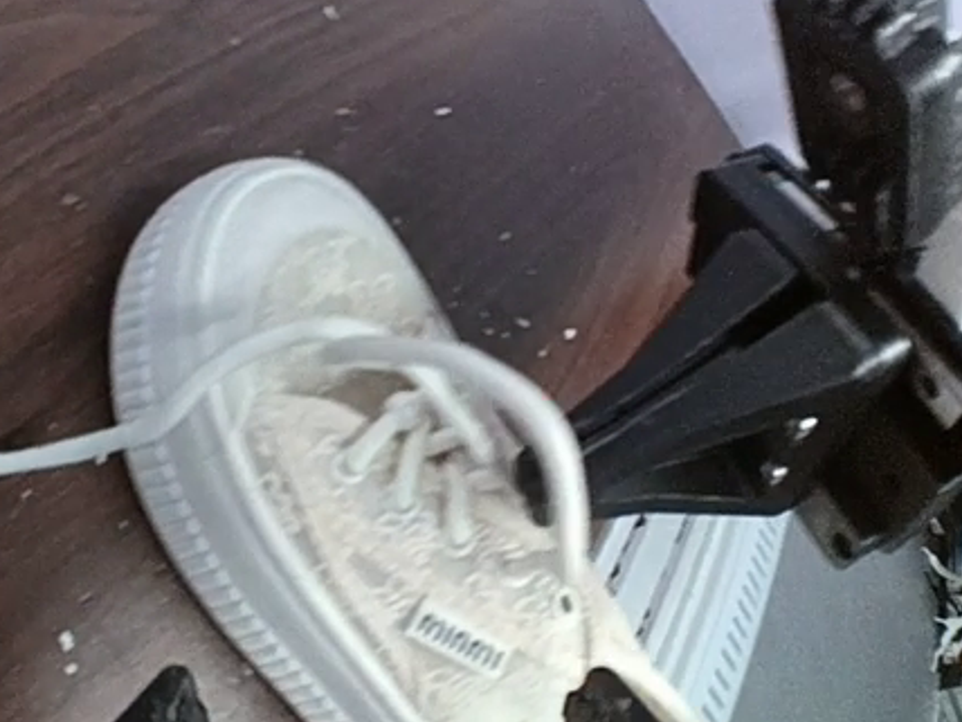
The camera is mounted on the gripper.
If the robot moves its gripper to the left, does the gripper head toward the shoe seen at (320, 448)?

yes

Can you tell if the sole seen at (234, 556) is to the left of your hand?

yes

